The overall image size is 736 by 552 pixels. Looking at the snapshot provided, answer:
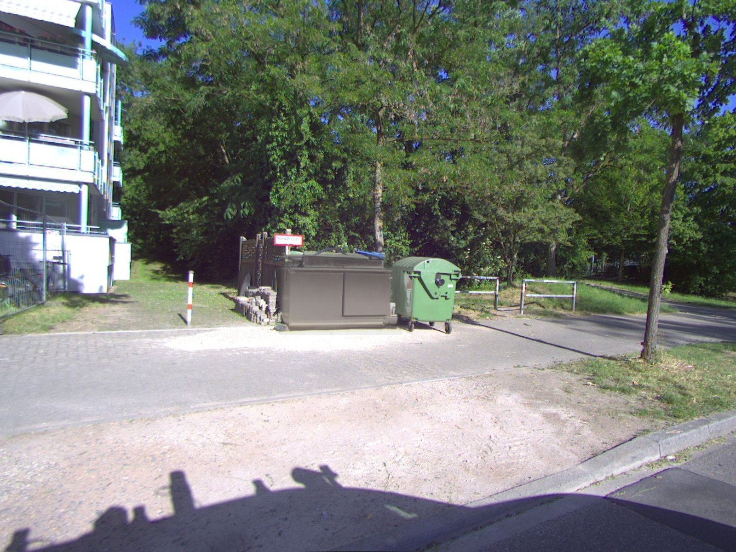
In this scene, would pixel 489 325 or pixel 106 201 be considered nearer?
pixel 489 325

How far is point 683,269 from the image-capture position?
27963 mm

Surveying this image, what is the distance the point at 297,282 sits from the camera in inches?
332

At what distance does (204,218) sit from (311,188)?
8434 millimetres

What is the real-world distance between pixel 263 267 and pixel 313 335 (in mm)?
3057

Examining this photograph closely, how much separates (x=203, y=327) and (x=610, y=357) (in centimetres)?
687

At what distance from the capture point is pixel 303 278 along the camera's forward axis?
8448 millimetres

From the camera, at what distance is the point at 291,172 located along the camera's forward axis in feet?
41.5

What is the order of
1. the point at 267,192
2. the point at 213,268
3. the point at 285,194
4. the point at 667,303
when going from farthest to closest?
the point at 213,268, the point at 667,303, the point at 267,192, the point at 285,194

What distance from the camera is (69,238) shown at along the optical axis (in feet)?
45.6

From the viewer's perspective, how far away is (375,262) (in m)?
11.6

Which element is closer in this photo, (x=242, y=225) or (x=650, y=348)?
(x=650, y=348)

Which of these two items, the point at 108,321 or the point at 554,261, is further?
the point at 554,261

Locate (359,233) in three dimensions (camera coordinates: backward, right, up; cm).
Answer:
(-1521, -29, 137)

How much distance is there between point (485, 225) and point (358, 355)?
621 inches

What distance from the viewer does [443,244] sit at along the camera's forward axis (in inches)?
848

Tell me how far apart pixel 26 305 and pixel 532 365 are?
9440 millimetres

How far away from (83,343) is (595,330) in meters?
10.0

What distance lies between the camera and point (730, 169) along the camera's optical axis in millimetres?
28090

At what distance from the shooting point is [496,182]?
13.8 metres

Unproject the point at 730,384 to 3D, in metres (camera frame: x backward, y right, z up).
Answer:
(-5.90, 4.64, -1.34)

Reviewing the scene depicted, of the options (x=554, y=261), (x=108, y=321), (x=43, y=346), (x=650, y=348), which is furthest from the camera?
(x=554, y=261)

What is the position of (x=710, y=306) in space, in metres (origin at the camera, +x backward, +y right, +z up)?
(-19.61, 14.56, -1.24)
